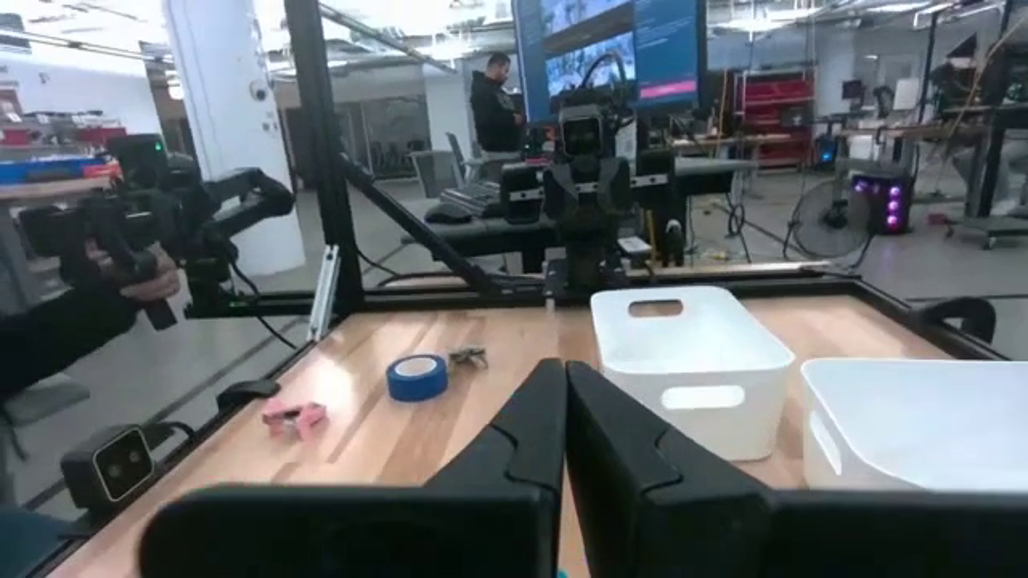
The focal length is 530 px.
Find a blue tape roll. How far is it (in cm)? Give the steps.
Pixel: (415, 374)
Edges: (387, 378), (447, 378)
Size in the image = 447 − 387 = 60 px
Physical size ≈ 5.9 cm
Distance = focal length × physical size ÷ size in the image = 530 × 5.9 ÷ 60 = 52.1 cm
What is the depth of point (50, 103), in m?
3.421
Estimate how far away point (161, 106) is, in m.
3.938
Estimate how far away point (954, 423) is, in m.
0.358
